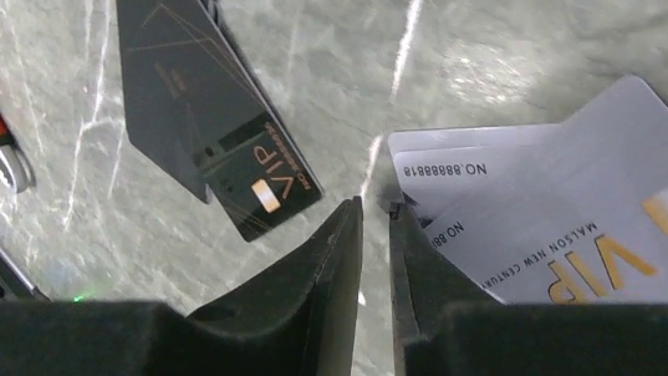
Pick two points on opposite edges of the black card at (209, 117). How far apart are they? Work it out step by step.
Actual size: about 8.8 cm
Opposite edges: (144, 16), (278, 223)
Size in the image = sqrt((278 - 144)^2 + (223 - 16)^2) = 247 px
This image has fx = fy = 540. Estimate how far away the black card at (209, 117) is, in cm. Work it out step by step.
Distance from the camera = focal length * actual size / size in the image = 540 * 8.8 / 247 = 19.2 cm
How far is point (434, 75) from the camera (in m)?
0.13
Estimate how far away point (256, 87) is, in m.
0.17
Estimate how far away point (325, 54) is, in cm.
14.9
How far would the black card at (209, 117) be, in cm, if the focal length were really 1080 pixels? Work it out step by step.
Distance from the camera = focal length * actual size / size in the image = 1080 * 8.8 / 247 = 38.5 cm
